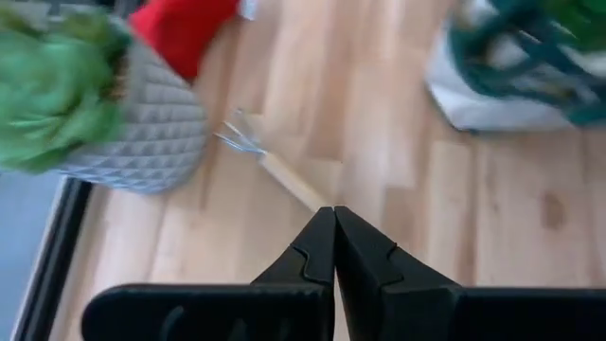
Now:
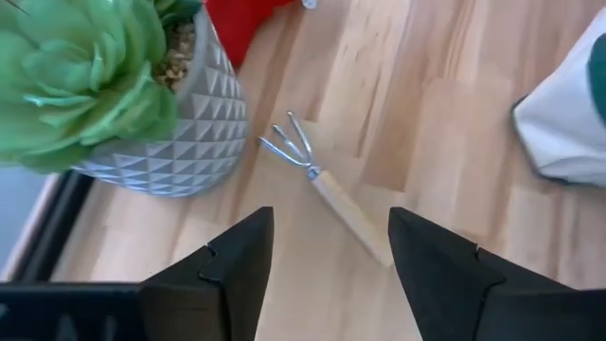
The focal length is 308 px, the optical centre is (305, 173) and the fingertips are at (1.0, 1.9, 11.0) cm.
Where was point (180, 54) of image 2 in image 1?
[122, 76]
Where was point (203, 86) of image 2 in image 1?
[143, 97]
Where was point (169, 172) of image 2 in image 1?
[136, 167]
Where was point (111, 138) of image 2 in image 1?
[76, 144]
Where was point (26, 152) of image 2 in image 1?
[20, 160]
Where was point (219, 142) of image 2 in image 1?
[173, 140]
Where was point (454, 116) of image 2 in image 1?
[378, 89]
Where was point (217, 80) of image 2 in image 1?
[160, 91]
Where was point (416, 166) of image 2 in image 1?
[349, 136]
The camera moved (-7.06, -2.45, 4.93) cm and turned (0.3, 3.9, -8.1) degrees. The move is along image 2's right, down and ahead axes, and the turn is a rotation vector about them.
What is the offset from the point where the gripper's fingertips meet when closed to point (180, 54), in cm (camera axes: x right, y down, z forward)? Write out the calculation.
In image 1: (122, 76)
Lens distortion: small
With the camera's turn undone = (122, 76) rotated by (-0.3, -3.9, 8.1) degrees = (109, 46)
Parallax in x = 109 - 180 = -71 px
Pixels from centre = 109 - 305 = -196 px
Depth = (focal length × move right - pixels from centre × move ahead) / parallax = (308 × (-7.06) - (-196) × 4.93) / (-71) = (-2174.48 - (-966.28)) / (-71) = -1208.2 / (-71) = 17.0 cm
Right of the camera = (x - centre x) × depth / focal length = (180 - 305) × 17.0 / 308 = -6.9 cm
Down from the camera = (y - centre y) × depth / focal length = (54 - 173) × 17.0 / 308 = -6.6 cm
Offset = (right, down, depth) - fingertips = (-6.9, -6.6, 17.0) - (1.0, 1.9, 11.0) = (-7.9, -8.5, 6.0) cm
Between the fingers? no
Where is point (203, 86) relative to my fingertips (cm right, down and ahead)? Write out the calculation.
In image 1: (143, 97)
Lens distortion: small
With the camera's turn undone = (143, 97) rotated by (-0.3, -3.9, 8.1) degrees = (128, 71)
Parallax in x = 128 - 203 = -75 px
Pixels from centre = 128 - 305 = -177 px
Depth = (focal length × move right - pixels from centre × move ahead) / parallax = (308 × (-7.06) - (-177) × 4.93) / (-75) = (-2174.48 - (-872.61)) / (-75) = -1301.87 / (-75) = 17.4 cm
Right of the camera = (x - centre x) × depth / focal length = (203 - 305) × 17.4 / 308 = -5.8 cm
Down from the camera = (y - centre y) × depth / focal length = (86 - 173) × 17.4 / 308 = -4.9 cm
Offset = (right, down, depth) - fingertips = (-5.8, -4.9, 17.4) - (1.0, 1.9, 11.0) = (-6.8, -6.8, 6.4) cm
Between the fingers? no
